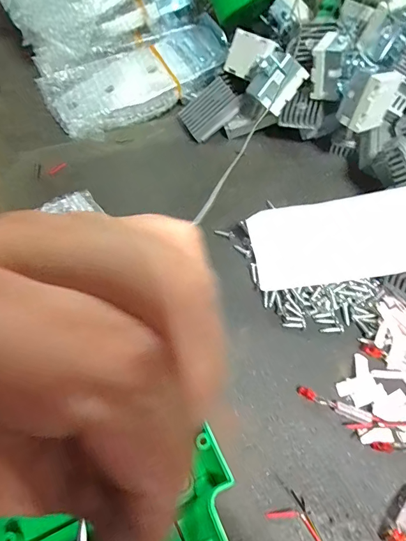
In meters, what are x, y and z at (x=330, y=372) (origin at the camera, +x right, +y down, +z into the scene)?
(0.074, 0.059, 0.220)

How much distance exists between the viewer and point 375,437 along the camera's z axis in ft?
0.659

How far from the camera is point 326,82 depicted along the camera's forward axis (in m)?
0.276

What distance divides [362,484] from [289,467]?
37 millimetres

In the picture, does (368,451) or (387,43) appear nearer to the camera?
(368,451)

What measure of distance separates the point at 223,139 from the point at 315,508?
0.865 feet

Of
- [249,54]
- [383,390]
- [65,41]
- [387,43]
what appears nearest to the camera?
[383,390]

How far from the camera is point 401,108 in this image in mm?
279

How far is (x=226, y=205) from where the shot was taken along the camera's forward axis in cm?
27.8

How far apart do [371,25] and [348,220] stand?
14.7cm

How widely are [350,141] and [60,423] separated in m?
0.304

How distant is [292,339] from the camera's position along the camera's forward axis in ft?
0.756

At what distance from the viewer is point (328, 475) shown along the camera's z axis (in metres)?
0.196

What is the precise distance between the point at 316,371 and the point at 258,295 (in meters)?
0.059

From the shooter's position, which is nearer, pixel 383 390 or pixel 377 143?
pixel 383 390

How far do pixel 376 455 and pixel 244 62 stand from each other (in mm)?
284

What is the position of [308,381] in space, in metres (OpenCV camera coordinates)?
(0.061, 0.064, 0.218)

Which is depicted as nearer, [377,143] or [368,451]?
[368,451]

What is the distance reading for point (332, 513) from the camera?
0.187 metres

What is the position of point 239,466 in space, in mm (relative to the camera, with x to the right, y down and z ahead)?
(19, 102, 197)

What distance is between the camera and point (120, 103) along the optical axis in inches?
12.49

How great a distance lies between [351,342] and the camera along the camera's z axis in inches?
9.02

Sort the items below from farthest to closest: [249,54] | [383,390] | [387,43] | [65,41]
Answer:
1. [65,41]
2. [249,54]
3. [387,43]
4. [383,390]
